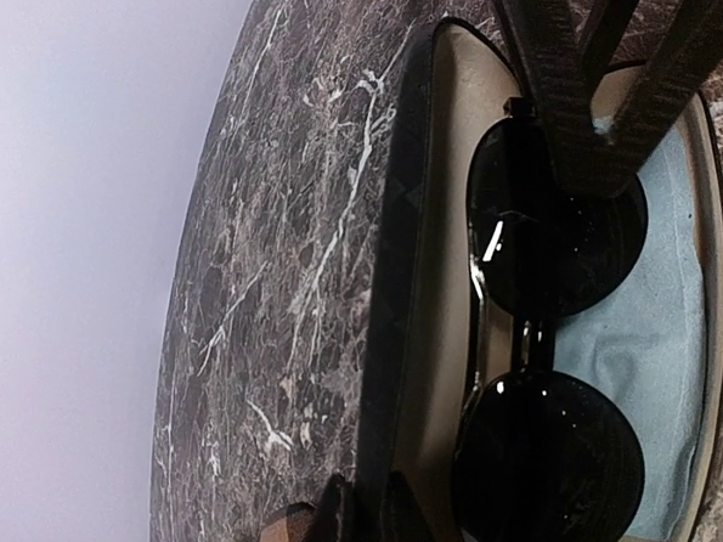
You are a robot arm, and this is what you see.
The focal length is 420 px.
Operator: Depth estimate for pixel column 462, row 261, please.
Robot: Maybe 10.3 cm.
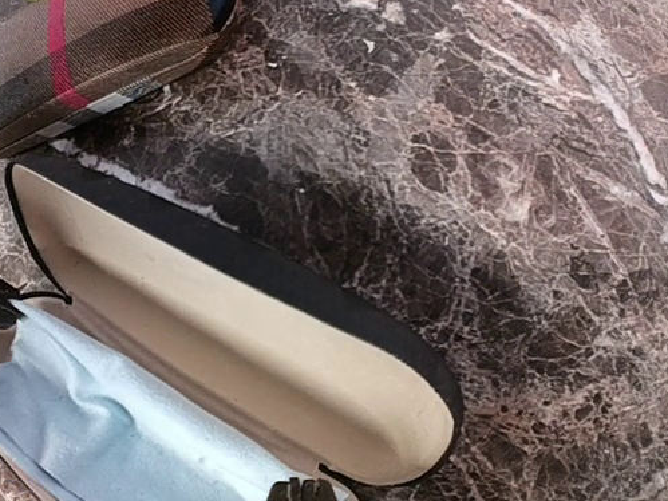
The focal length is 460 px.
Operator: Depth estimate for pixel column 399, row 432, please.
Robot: Maybe 10.5 cm.
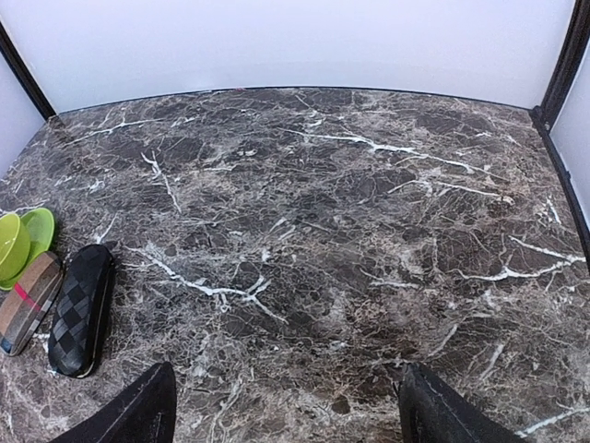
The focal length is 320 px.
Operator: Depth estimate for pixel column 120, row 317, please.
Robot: Maybe 31.1 cm.
